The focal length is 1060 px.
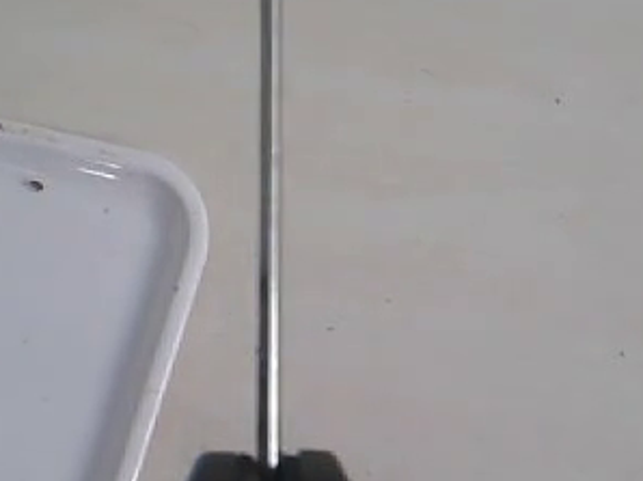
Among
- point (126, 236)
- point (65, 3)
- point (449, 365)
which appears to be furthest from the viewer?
point (65, 3)

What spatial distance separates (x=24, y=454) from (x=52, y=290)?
0.055m

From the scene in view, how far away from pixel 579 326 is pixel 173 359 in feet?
0.419

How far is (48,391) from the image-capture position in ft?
1.147

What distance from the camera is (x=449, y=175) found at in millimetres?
355

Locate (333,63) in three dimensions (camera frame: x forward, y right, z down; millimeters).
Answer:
(371, 4, -62)

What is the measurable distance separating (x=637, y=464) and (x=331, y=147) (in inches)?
5.46

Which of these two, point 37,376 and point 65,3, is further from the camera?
point 65,3

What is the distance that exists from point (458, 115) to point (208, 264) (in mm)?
98

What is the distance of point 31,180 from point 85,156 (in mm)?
23

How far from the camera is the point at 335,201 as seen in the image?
357 mm

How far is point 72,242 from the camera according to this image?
1.191 feet

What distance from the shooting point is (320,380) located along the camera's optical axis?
0.341 m

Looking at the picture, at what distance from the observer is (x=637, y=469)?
12.70 inches

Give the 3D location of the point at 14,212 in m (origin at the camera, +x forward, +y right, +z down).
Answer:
(0.368, -0.108, -0.010)

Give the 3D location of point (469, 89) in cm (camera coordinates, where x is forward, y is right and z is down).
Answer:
(36.2, 5.0, -5.1)

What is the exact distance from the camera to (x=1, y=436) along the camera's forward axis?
34.7 cm

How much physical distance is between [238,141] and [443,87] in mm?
72

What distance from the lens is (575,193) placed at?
1.141 ft

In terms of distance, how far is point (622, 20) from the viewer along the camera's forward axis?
0.362 metres

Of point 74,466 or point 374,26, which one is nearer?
point 74,466

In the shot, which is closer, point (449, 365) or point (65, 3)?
point (449, 365)

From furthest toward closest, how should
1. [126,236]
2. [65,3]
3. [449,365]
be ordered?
[65,3] > [126,236] > [449,365]
